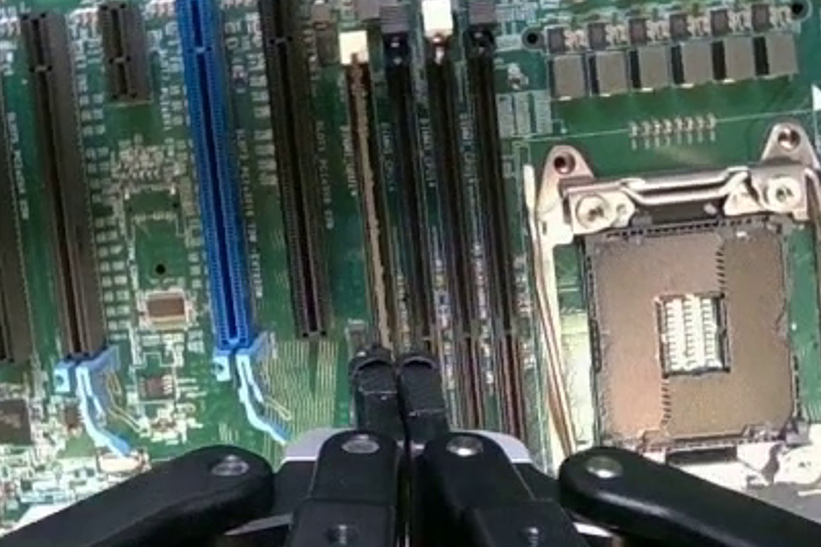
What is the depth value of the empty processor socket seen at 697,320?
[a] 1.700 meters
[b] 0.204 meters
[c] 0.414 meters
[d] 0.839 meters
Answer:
b
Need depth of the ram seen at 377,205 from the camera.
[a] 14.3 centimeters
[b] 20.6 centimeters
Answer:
b
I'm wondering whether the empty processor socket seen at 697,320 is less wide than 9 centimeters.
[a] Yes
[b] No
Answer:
a
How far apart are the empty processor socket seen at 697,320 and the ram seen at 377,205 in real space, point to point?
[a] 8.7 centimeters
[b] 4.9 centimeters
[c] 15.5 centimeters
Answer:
a
